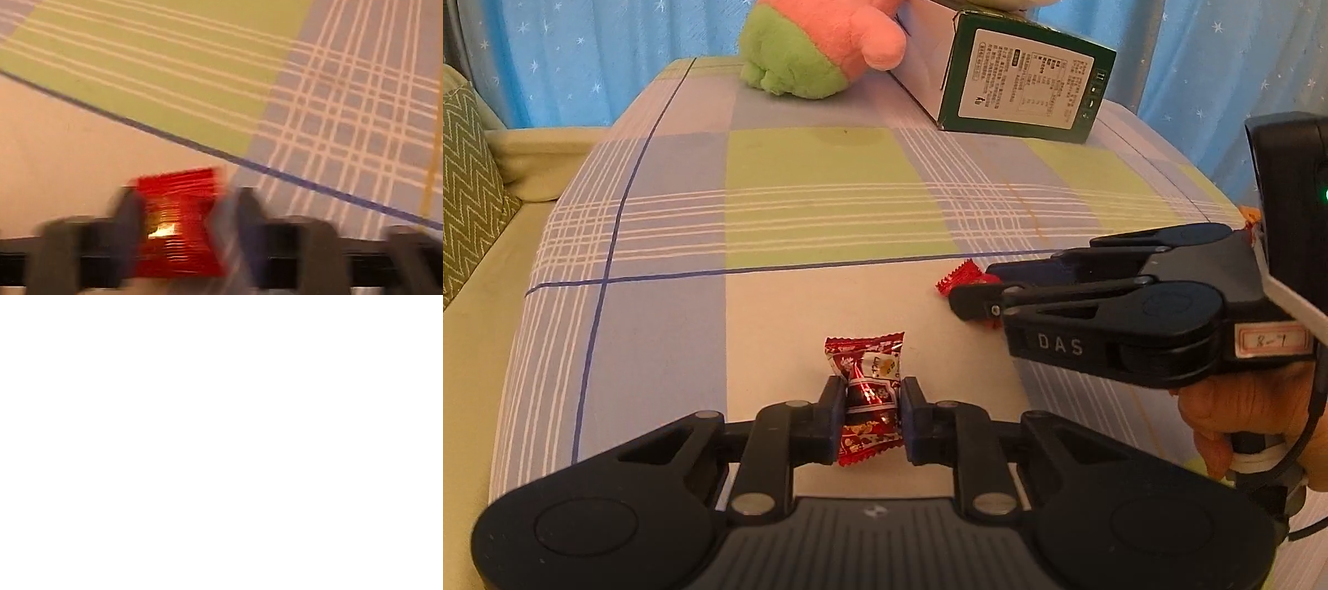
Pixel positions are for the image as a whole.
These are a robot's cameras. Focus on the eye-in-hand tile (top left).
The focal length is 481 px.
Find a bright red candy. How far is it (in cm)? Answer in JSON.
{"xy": [181, 231], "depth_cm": 13.8}
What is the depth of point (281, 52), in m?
0.236
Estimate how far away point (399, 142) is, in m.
0.189
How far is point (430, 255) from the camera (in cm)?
7.7
